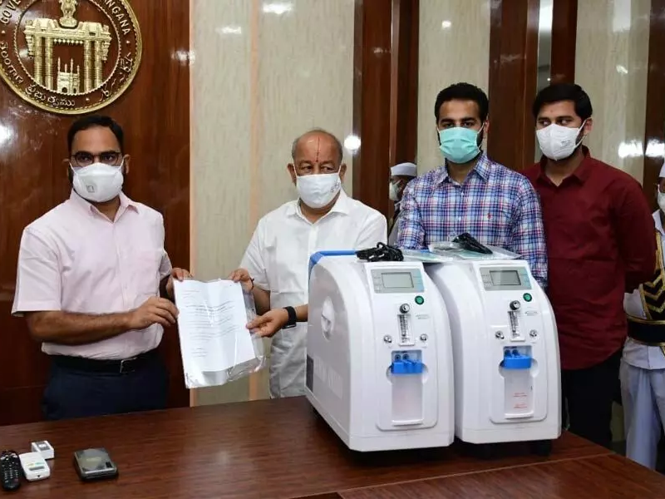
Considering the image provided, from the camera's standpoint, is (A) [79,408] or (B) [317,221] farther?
(B) [317,221]

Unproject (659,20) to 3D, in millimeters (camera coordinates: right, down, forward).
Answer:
(1948, -1365, 3988)

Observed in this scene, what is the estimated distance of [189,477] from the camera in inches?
54.9

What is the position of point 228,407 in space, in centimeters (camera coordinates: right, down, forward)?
(-30, 46, 189)

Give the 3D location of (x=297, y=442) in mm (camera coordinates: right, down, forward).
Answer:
(-87, 476, 1618)

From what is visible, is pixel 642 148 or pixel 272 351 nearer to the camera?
pixel 272 351

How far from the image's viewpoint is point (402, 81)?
384cm

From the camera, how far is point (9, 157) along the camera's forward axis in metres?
2.82

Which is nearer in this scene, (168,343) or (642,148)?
(168,343)

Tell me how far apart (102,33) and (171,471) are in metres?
2.20

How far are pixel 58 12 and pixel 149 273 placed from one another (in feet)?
4.40

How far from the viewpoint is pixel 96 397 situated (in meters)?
2.20

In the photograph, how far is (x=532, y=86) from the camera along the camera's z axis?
359 cm

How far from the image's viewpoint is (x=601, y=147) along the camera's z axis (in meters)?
4.14

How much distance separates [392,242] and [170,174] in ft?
3.74

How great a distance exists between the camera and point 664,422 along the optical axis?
308 cm

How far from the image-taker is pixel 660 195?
313cm

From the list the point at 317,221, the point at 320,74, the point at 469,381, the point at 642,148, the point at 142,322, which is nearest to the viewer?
the point at 469,381

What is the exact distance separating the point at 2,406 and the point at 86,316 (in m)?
1.06

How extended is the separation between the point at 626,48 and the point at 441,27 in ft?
3.91

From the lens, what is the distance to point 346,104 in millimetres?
3516

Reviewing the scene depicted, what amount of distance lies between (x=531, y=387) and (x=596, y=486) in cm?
26

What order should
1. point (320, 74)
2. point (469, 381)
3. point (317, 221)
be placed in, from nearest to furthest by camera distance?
point (469, 381) → point (317, 221) → point (320, 74)
